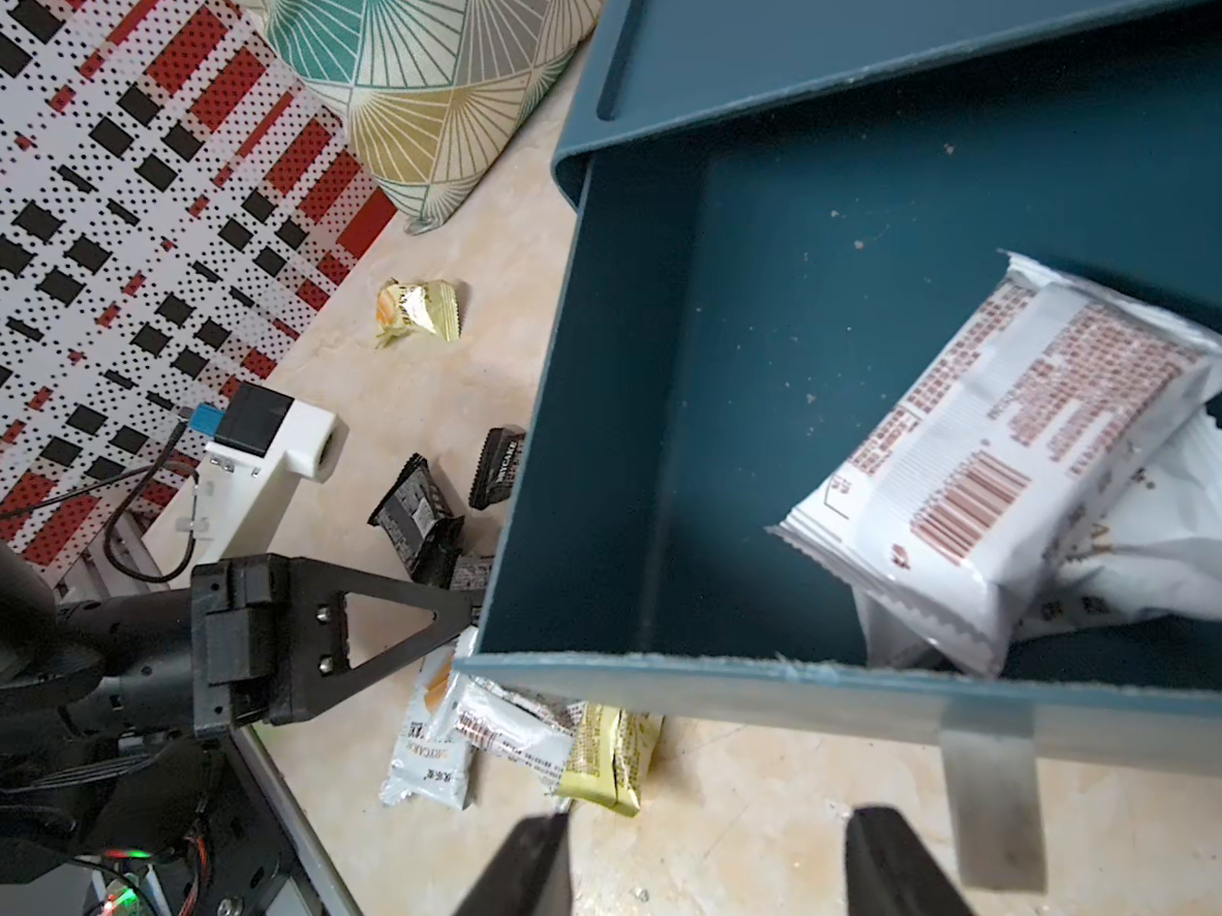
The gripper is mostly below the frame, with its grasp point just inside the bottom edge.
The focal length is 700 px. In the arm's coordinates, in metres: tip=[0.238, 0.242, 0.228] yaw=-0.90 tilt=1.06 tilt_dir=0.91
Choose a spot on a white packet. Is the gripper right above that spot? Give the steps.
White packet: pixel (1067, 380)
Where the gripper would land: (917, 908)
Gap right in the image ≈ 0.065 m
Gap up in the image ≈ 0.080 m
Image right, in the arm's axes = (cos(yaw), sin(yaw)) = (cos(-0.90), sin(-0.90)) = (0.622, -0.783)
Image up, in the arm's axes = (-sin(yaw), cos(yaw)) = (0.783, 0.622)
Move = gap right × image right + gap up × image up = 0.065 × (0.622, -0.783) + 0.080 × (0.783, 0.622) = (0.103, -0.001) m
New position = tip + move = (0.238, 0.242) + (0.103, -0.001) = (0.341, 0.241) m
Distance to move = √(0.103² + (-0.001)²) = 0.103 m
Lined up (within 0.02 m)? 0.103 ≥ 0.02, so no
